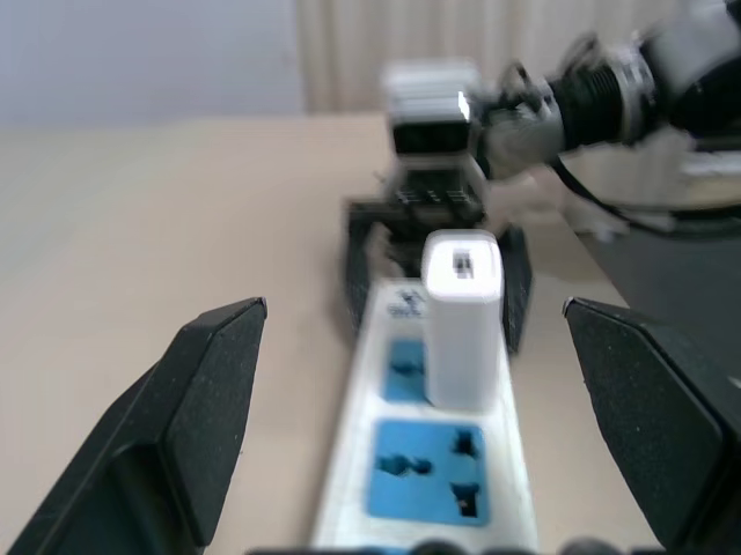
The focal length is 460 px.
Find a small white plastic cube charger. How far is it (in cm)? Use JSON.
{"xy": [462, 313], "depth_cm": 13.1}
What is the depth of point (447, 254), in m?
0.146
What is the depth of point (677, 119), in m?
0.277
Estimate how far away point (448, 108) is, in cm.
20.9
